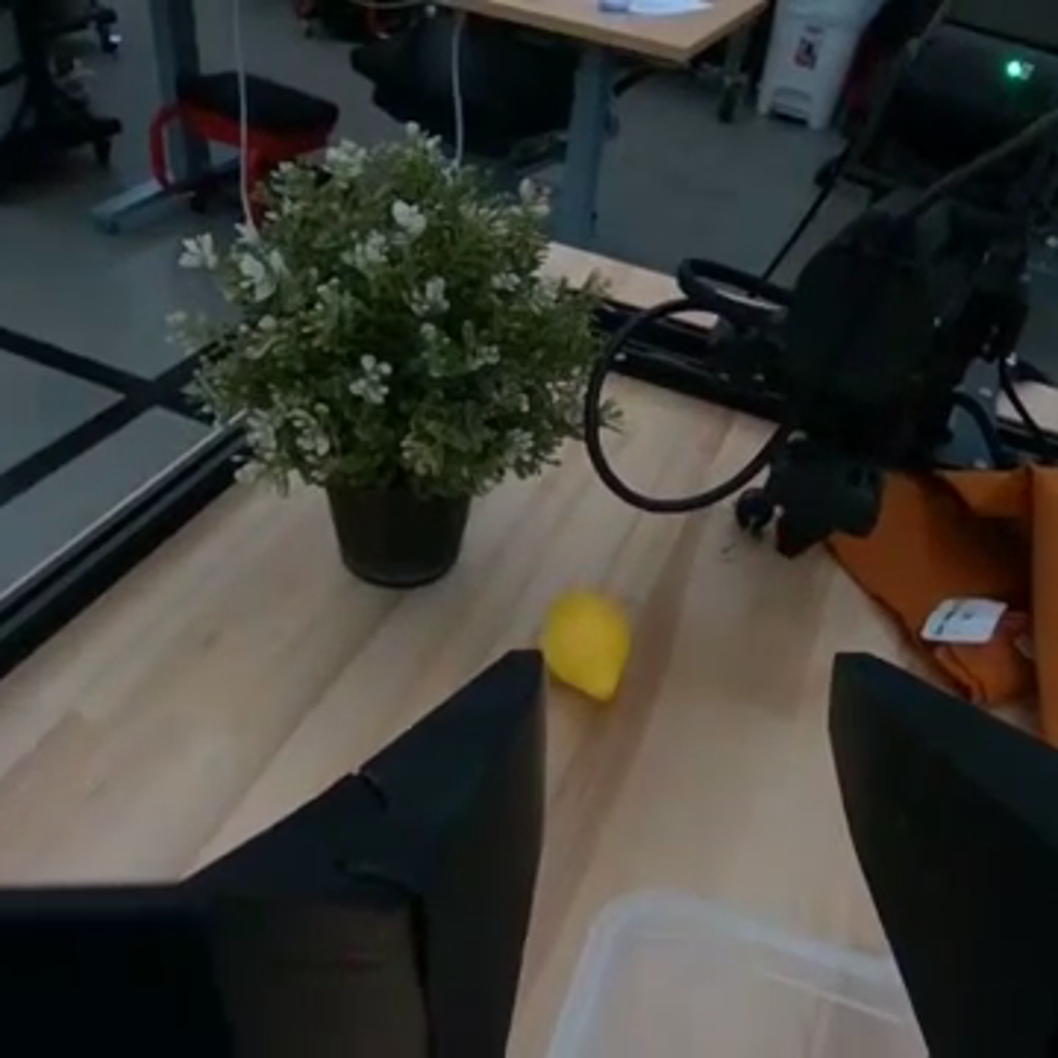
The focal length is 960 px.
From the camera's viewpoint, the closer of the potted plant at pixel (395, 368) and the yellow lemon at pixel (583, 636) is the potted plant.
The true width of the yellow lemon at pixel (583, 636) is 4.1 centimeters.
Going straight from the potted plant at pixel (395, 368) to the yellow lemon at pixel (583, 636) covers 15.5 centimeters.
